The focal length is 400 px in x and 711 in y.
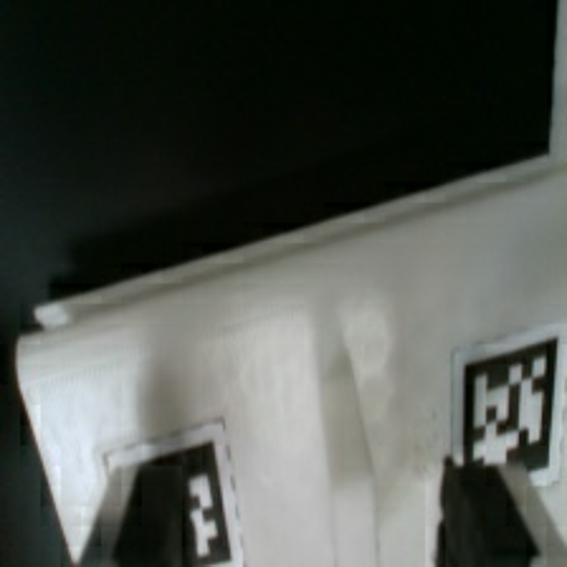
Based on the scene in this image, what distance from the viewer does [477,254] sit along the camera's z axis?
79mm

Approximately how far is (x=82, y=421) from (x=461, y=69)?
0.294ft

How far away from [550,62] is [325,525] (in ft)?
0.25

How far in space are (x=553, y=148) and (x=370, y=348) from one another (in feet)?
0.16

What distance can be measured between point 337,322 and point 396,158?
0.081ft

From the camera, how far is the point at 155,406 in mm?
84

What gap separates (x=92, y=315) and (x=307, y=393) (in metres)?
0.05

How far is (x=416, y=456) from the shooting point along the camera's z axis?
3.53 inches

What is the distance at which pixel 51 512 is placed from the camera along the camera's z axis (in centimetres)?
10.4

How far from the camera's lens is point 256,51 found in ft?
0.27

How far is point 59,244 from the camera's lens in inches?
3.45

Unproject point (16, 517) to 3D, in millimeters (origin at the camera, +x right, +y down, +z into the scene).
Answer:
(-71, 35, 104)

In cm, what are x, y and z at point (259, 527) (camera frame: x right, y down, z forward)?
(-0.6, 3.2, 9.3)

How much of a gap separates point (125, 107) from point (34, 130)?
1.9 centimetres

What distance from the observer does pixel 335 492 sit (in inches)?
2.66

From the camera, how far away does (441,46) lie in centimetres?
8.3

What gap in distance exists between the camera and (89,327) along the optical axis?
0.269 feet

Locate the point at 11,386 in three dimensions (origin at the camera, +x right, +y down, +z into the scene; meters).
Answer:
(-0.066, 0.014, 0.095)
